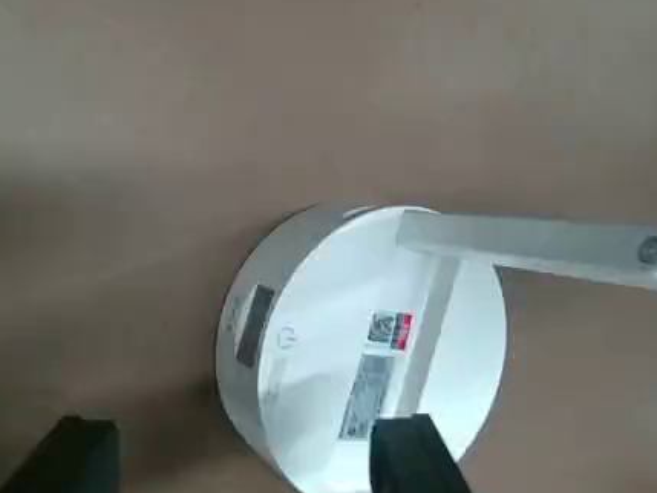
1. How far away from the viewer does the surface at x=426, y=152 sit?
Approx. 10.6 in
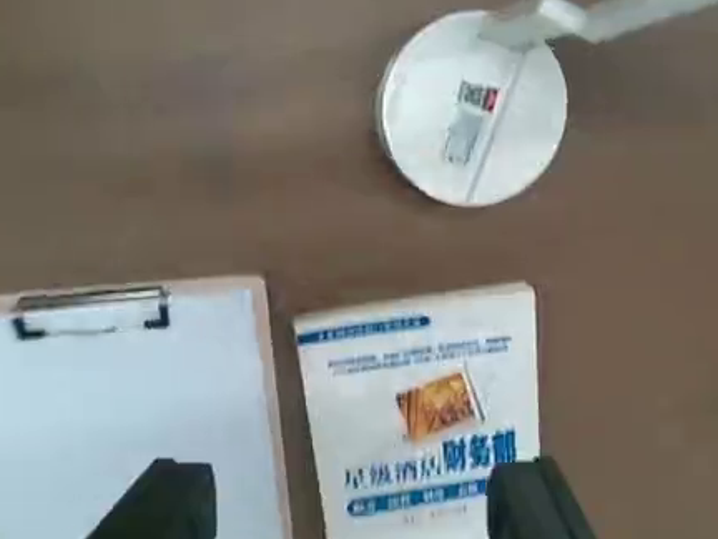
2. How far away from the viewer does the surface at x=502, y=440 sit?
Approx. 18.9 in
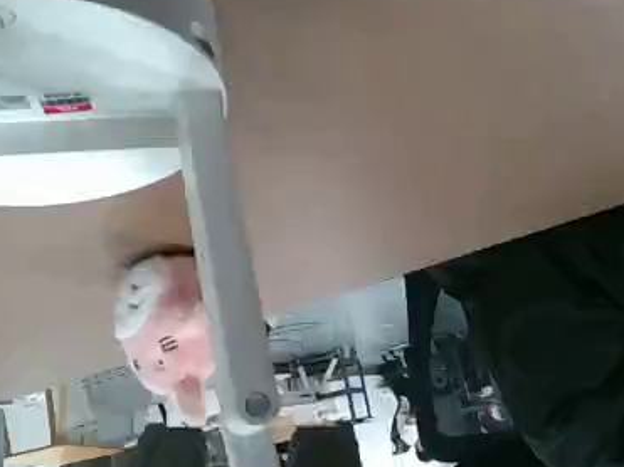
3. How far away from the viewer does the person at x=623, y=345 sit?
Approx. 26.2 in
